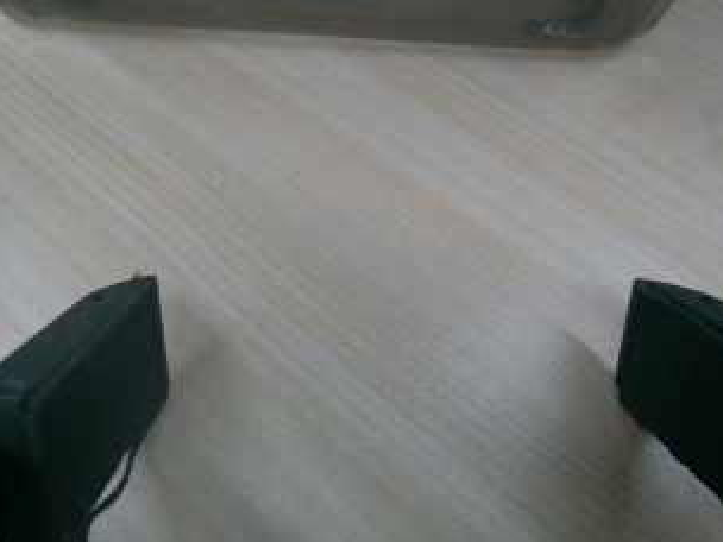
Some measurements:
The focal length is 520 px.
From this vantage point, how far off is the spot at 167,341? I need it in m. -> The distance between the lens and the spot at 167,341 is 0.103 m.
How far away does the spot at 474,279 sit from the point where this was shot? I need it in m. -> From the viewpoint of this photo, the spot at 474,279 is 0.112 m away.
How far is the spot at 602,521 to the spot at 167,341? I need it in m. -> As the crow flies, the spot at 602,521 to the spot at 167,341 is 0.087 m.
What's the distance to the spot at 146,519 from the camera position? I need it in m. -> The spot at 146,519 lies at roughly 0.088 m from the camera.
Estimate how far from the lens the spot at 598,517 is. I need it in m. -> The scene depth at the spot at 598,517 is 0.091 m.
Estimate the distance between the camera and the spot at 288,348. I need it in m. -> The camera's distance to the spot at 288,348 comes out to 0.103 m.
